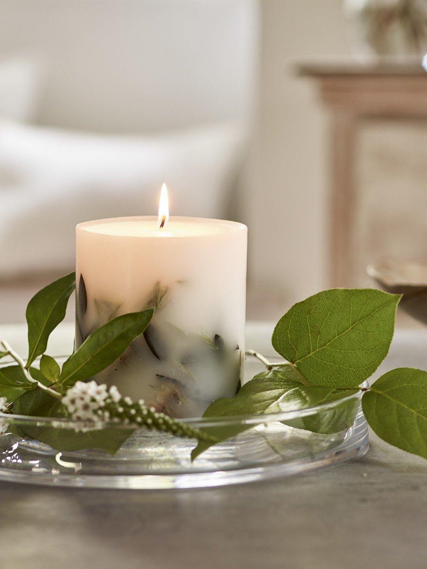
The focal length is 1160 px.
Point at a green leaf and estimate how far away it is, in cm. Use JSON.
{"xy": [261, 402], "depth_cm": 65.3}
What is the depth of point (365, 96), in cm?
237.2
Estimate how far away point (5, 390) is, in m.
0.68
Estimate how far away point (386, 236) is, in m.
2.41
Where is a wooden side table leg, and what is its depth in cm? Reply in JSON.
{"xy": [342, 198], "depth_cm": 242.1}
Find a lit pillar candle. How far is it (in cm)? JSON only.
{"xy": [178, 301], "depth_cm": 67.0}
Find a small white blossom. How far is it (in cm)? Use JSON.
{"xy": [89, 401], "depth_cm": 62.0}
